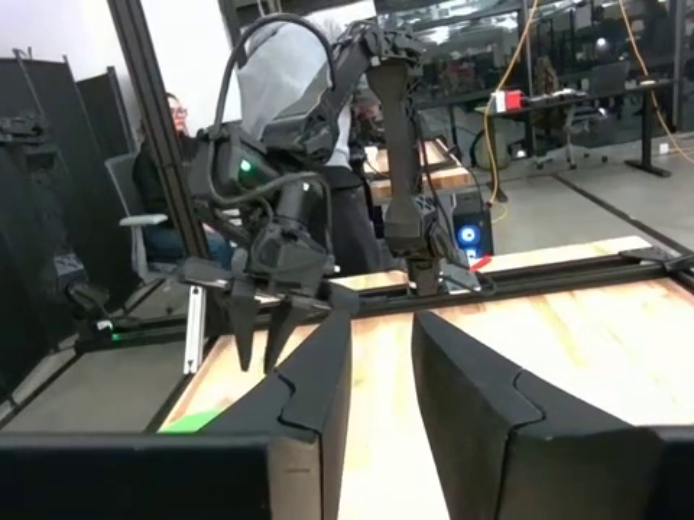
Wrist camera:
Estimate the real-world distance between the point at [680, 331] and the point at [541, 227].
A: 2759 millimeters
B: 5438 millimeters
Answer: A
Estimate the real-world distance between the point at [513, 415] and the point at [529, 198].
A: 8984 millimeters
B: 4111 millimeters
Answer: B
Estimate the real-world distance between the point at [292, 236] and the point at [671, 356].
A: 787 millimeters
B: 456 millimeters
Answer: B
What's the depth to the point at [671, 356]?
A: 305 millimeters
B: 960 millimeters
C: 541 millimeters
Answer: C
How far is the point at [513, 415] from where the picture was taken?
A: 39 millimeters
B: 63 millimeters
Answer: B
